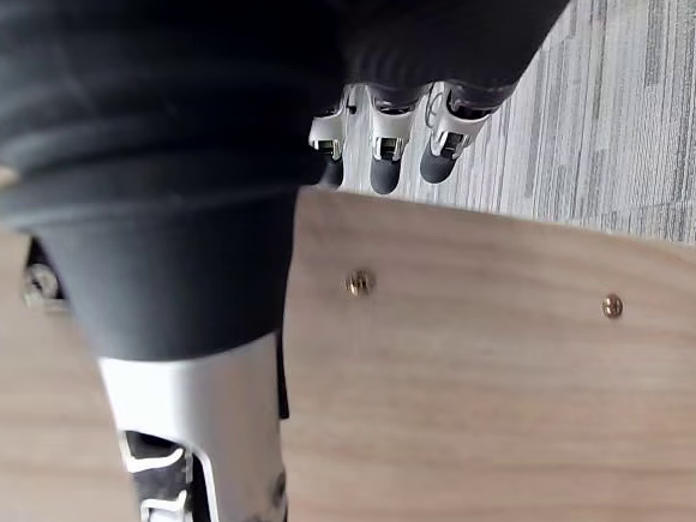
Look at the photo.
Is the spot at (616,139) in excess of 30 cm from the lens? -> Yes.
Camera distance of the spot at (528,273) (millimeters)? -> Roughly 166 mm.
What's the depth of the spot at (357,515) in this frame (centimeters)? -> Roughly 13 cm.
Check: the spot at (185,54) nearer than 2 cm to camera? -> No.
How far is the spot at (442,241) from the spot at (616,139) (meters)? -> Roughly 0.86 m.
